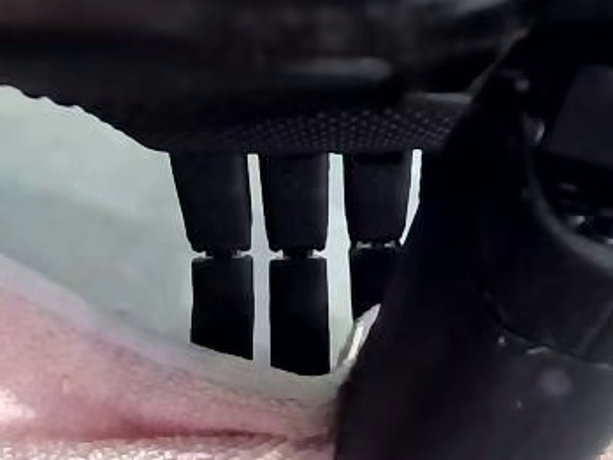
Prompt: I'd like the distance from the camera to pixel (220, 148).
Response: Approximately 8.9 centimetres.

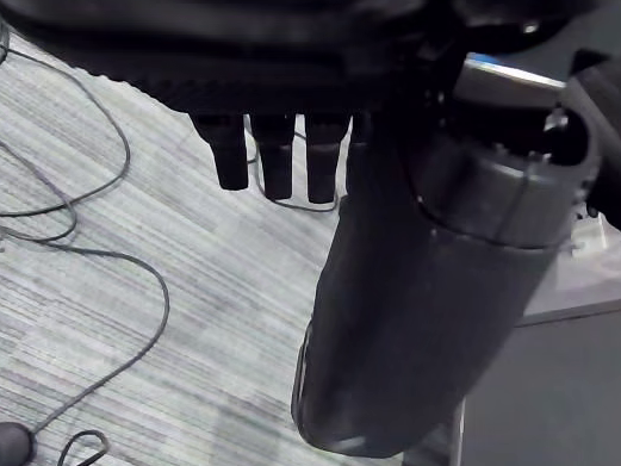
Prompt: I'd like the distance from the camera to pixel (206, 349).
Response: Approximately 64.6 centimetres.

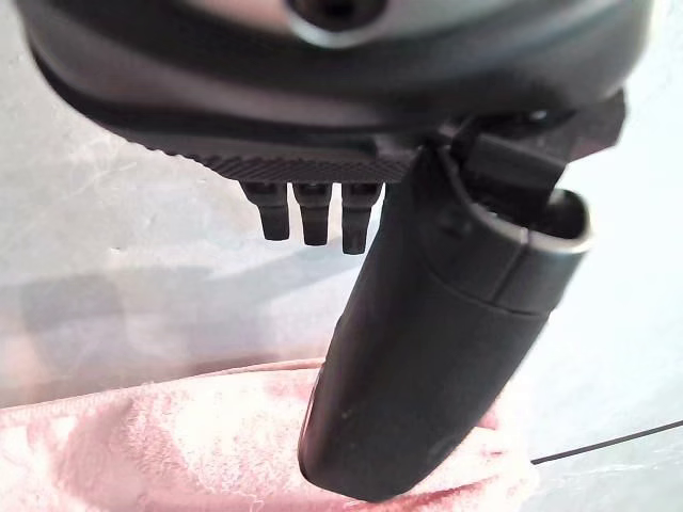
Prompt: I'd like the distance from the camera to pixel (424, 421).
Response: Approximately 6.3 centimetres.

